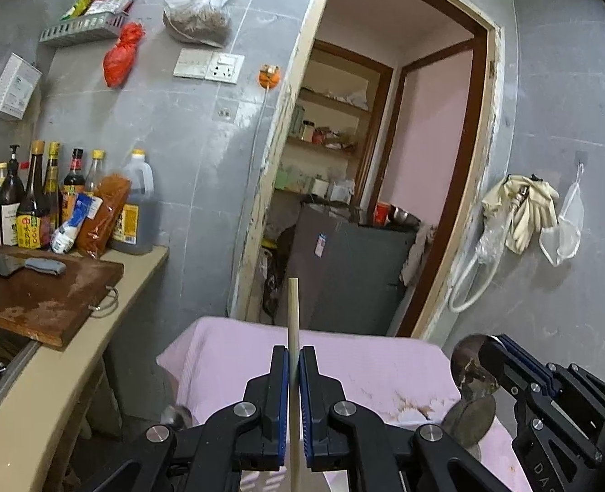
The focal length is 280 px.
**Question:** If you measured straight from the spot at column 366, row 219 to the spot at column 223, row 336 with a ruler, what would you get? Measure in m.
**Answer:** About 1.133 meters apart.

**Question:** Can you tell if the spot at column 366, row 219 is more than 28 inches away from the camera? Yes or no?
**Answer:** yes

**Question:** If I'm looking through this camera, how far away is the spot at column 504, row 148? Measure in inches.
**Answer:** Roughly 32.6 inches from the viewpoint.

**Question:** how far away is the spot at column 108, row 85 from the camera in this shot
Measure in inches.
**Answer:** The camera is 19.5 inches from the spot at column 108, row 85.

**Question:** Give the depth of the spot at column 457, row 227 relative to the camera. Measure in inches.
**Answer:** 36.4 inches from the camera.

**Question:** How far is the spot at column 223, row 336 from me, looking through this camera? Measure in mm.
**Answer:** About 386 millimeters from the camera.

